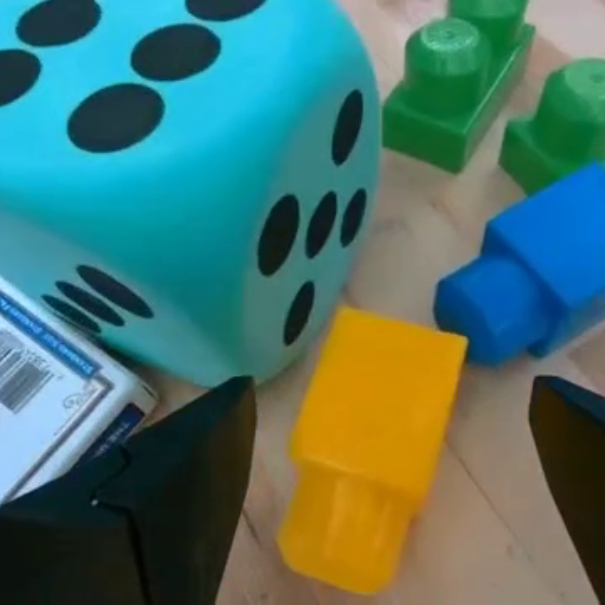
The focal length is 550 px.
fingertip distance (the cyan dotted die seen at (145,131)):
6.9 centimeters
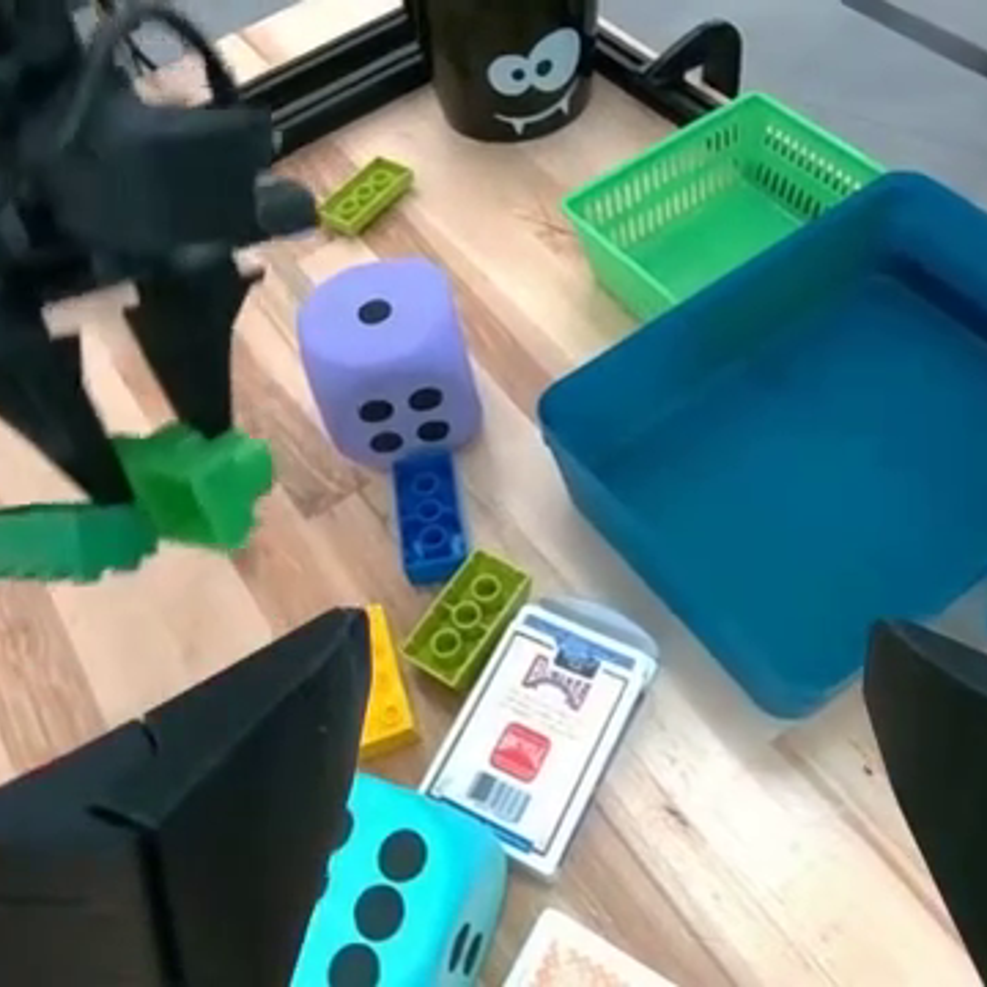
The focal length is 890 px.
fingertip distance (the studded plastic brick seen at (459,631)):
31.0 centimeters
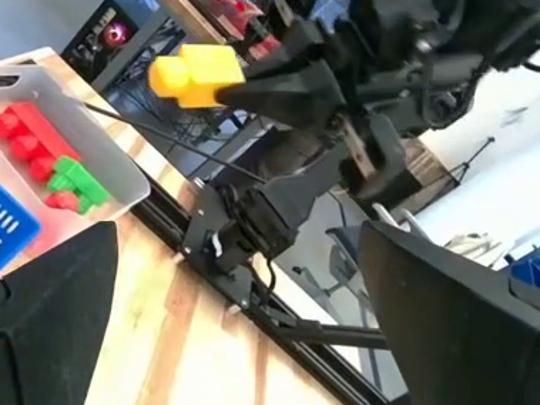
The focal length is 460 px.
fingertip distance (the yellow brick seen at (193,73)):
21.6 centimeters
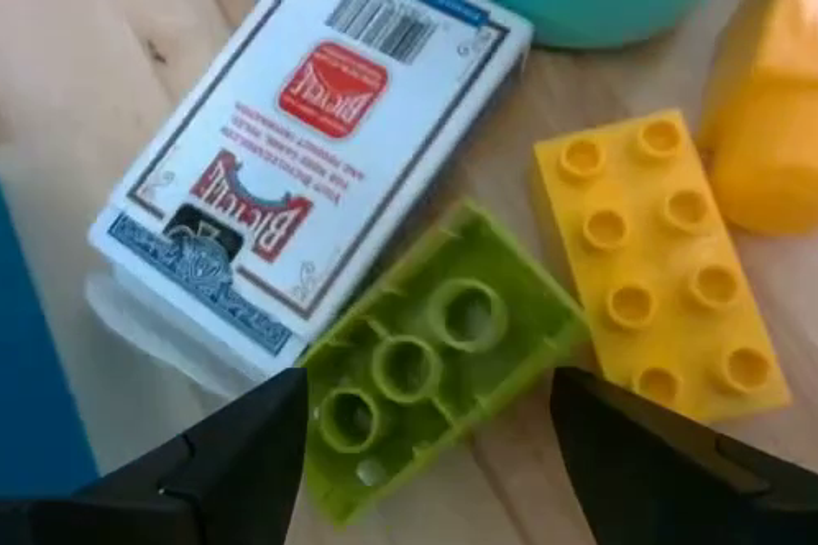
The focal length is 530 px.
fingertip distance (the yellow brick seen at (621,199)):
5.5 centimeters
